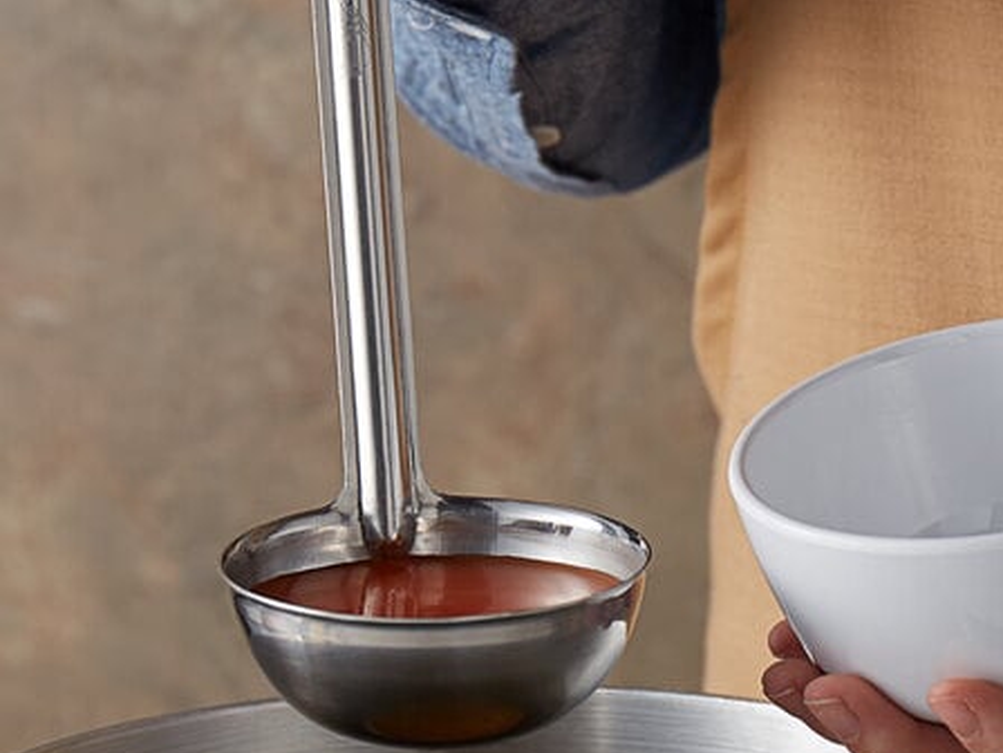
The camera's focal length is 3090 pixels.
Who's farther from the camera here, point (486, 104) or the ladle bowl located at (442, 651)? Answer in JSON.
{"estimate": "point (486, 104)"}

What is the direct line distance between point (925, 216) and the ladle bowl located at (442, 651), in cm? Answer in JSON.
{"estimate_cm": 31.1}

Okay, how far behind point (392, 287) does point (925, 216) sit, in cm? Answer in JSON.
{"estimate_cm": 23.0}

